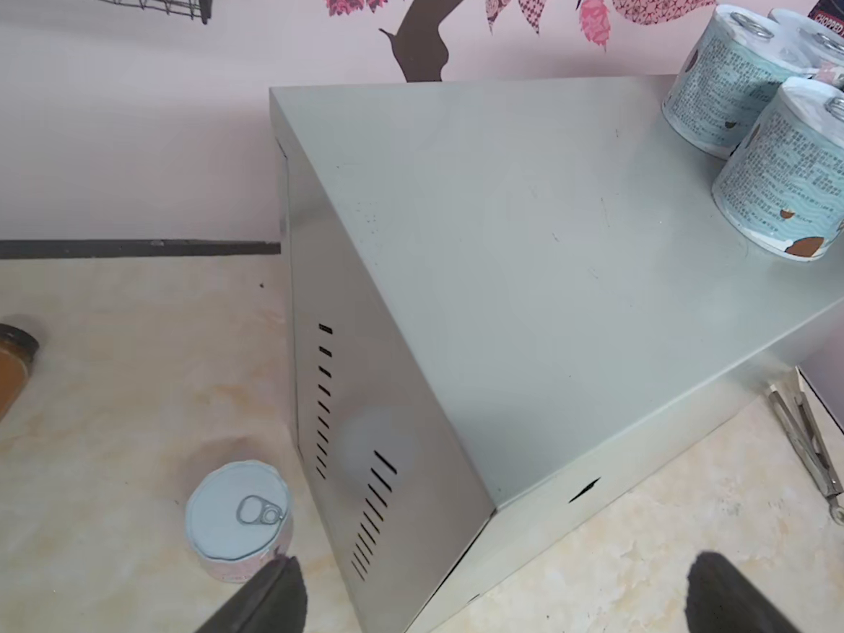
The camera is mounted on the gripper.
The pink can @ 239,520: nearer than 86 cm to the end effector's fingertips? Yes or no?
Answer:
yes
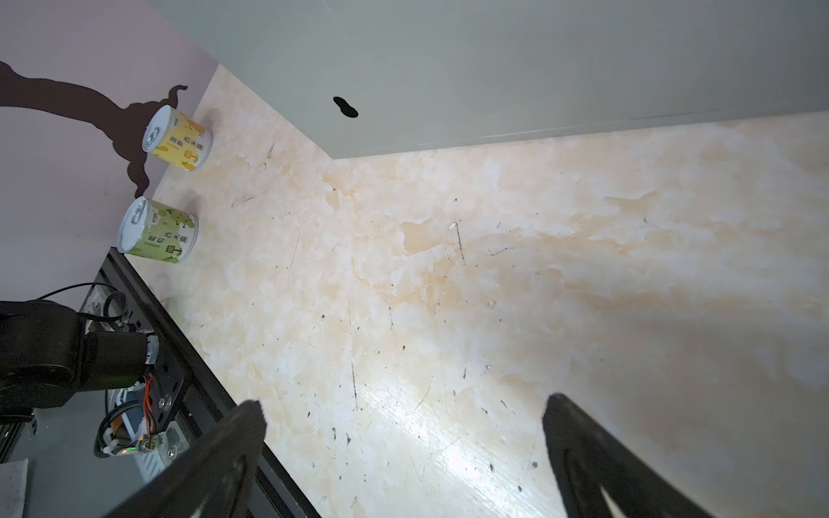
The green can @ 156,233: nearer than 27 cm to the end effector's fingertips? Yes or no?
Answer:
no
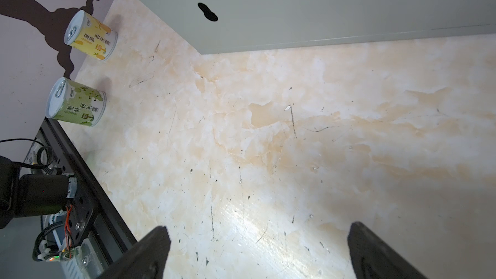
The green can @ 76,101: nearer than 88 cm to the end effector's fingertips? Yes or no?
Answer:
yes
